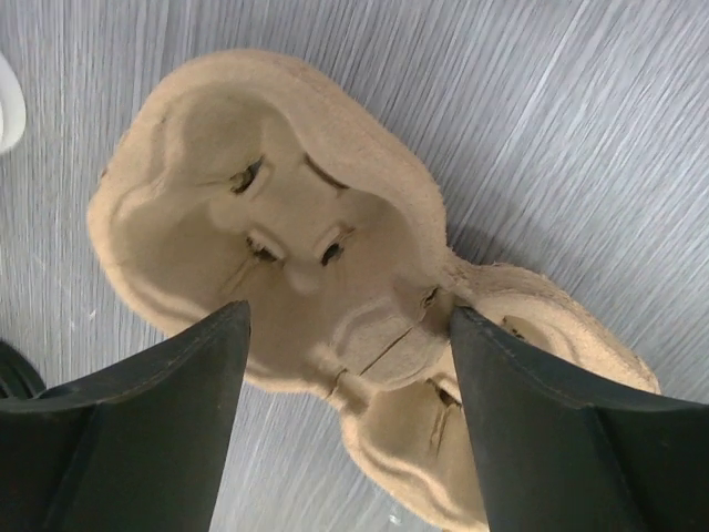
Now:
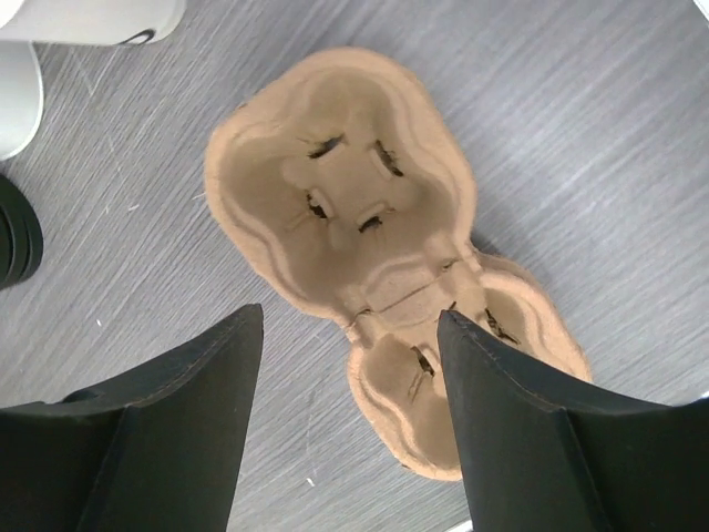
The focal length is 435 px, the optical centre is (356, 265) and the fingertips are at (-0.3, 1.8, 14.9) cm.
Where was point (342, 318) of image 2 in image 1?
[319, 387]
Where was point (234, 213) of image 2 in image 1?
[152, 298]
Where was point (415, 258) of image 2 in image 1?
[383, 302]
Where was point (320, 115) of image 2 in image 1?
[215, 148]
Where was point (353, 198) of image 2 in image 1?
[303, 228]
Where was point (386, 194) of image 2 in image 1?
[338, 213]
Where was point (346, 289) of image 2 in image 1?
[315, 349]
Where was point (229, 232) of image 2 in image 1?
[155, 321]
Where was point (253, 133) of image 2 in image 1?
[132, 202]
